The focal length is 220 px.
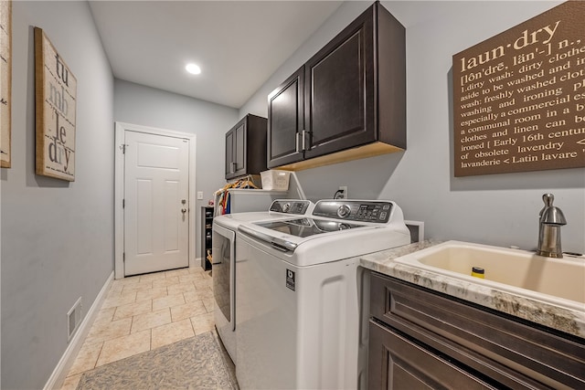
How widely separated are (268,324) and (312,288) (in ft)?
1.02

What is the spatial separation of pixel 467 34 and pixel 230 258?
1.71 metres

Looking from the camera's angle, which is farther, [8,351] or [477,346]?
[8,351]

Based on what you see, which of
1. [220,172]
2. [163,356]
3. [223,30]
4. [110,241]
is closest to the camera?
[163,356]

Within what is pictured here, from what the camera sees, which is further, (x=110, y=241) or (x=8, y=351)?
(x=110, y=241)

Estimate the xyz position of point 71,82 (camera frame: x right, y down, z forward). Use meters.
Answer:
(-1.46, -0.74, 1.42)

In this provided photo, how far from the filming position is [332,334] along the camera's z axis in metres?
0.78

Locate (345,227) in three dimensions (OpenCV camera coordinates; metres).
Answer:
(0.27, 0.17, 1.10)

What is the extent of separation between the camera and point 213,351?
5.05 feet

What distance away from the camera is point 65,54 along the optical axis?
1383 millimetres

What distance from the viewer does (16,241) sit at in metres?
0.90

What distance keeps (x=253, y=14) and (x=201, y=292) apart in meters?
2.84

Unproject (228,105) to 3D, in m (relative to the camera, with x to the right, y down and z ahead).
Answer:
(-1.09, -1.52, 3.64)

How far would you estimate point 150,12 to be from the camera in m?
1.83

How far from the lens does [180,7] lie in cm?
177

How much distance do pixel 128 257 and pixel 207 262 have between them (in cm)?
101

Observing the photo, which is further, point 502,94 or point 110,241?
point 110,241

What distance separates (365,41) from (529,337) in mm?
1342

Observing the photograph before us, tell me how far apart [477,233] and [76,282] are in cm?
251

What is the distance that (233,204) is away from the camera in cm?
212

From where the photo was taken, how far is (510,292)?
514mm

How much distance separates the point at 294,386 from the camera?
0.74 m

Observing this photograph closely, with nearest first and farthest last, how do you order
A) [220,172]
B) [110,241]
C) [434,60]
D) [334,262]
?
[334,262] < [434,60] < [110,241] < [220,172]
